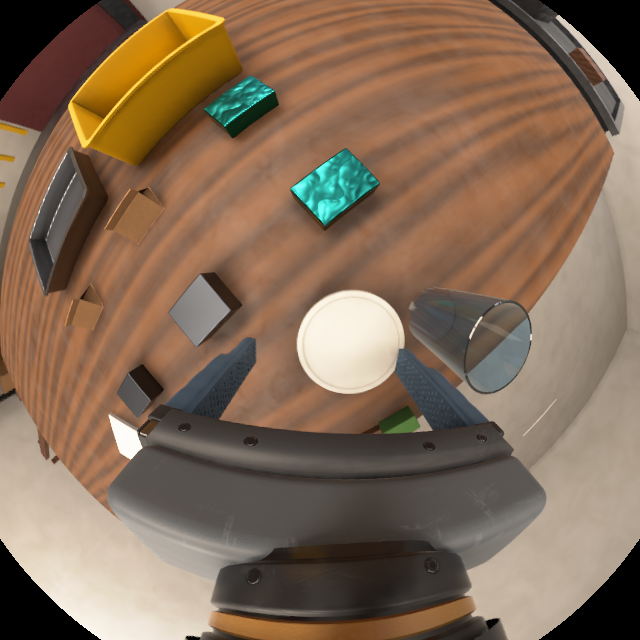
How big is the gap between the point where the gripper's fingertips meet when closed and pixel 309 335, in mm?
27

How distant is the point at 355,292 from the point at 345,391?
0.326ft

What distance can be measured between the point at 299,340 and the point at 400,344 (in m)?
0.097

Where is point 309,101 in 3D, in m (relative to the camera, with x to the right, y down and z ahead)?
(-0.012, -0.256, 0.189)

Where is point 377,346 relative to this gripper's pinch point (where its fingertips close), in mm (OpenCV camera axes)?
(49, -7, 13)

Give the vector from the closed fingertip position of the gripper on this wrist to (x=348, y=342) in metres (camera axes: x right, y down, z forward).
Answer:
(0.020, -0.011, 0.012)

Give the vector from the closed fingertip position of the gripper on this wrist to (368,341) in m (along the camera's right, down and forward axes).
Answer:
(0.039, -0.012, 0.012)

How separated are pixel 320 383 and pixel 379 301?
9.8 cm

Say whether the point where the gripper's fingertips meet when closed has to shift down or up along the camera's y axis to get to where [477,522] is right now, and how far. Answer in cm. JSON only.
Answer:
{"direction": "down", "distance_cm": 1.7}

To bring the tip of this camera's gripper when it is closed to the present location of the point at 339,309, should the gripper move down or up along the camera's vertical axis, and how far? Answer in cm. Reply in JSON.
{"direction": "up", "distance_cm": 4.2}

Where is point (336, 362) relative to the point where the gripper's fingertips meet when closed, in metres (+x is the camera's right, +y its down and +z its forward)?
(0.009, 0.009, 0.017)

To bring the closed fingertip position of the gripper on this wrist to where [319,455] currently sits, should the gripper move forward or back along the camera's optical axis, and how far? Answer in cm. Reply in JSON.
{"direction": "back", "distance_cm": 14.4}

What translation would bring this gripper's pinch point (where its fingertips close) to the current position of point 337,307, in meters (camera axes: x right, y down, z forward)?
(0.009, -0.044, 0.005)

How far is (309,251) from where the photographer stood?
0.231m

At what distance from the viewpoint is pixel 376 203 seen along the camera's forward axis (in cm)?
21.9

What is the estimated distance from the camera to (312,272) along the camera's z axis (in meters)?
0.236

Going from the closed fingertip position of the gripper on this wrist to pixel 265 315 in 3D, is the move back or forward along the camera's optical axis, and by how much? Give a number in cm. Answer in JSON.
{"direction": "forward", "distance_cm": 4.0}

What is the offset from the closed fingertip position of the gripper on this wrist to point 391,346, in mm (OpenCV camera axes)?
(63, -7, 13)

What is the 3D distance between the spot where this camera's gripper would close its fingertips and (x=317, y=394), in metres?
0.083

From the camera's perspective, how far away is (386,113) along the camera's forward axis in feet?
0.627
